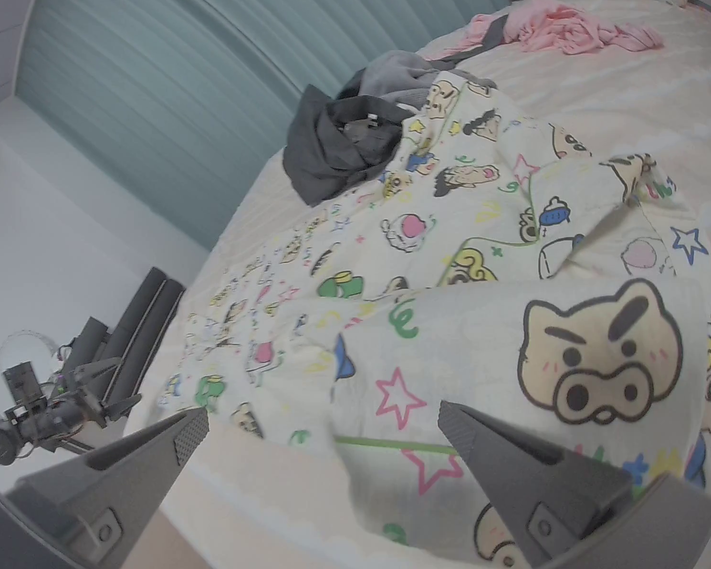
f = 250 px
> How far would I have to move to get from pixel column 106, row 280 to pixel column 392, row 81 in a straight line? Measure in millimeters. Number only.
2304
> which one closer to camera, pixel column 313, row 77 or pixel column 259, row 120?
pixel column 313, row 77
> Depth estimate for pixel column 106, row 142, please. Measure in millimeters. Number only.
1173
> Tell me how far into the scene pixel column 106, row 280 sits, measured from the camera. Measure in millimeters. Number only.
1365
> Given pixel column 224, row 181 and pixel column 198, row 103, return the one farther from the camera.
pixel column 224, row 181
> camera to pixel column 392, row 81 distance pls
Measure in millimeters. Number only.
308
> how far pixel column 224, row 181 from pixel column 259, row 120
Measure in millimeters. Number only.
579
